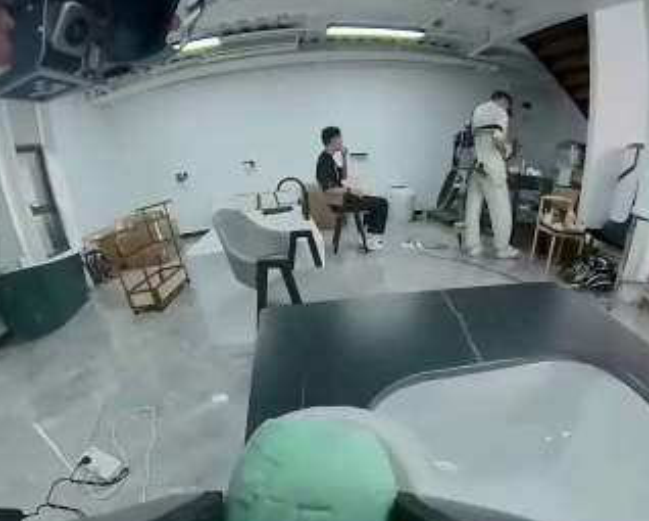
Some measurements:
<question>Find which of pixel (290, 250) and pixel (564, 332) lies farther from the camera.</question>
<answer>pixel (290, 250)</answer>
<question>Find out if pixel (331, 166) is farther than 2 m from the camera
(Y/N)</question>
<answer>Y</answer>
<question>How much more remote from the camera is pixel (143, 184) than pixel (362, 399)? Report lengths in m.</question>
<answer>4.52</answer>
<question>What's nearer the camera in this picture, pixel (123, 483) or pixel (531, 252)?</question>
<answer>pixel (123, 483)</answer>
